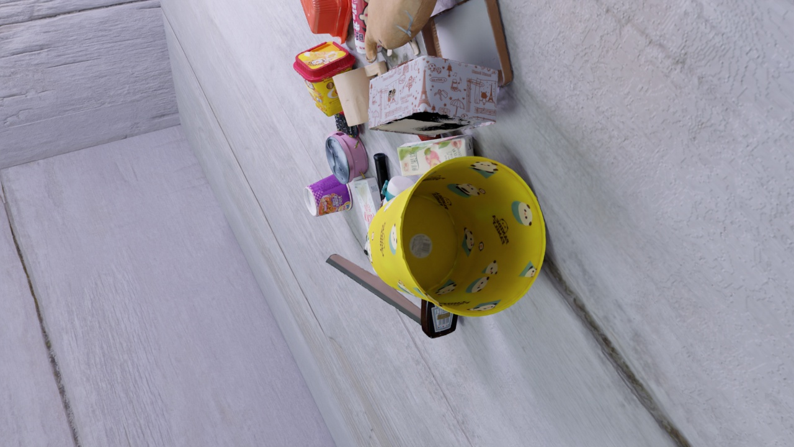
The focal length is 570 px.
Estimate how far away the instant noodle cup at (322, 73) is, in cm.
123.6
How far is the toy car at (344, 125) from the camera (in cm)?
130.6
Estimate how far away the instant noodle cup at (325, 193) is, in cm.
150.0
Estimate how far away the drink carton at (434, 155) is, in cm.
95.4
